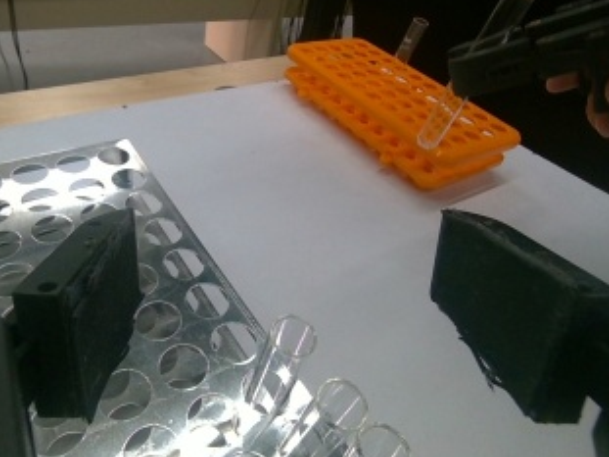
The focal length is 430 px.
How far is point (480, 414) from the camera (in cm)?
24.7
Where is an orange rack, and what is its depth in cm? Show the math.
Pixel: (373, 95)
Edges: (291, 49), (484, 169)
Apparent size = sqrt((484 - 291)^2 + (169 - 49)^2) = 227 px
Actual size: about 24.5 cm
Distance = focal length * actual size / apparent size = 430 * 24.5 / 227 = 46.4 cm
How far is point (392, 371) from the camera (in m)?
0.26
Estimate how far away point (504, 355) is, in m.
0.08
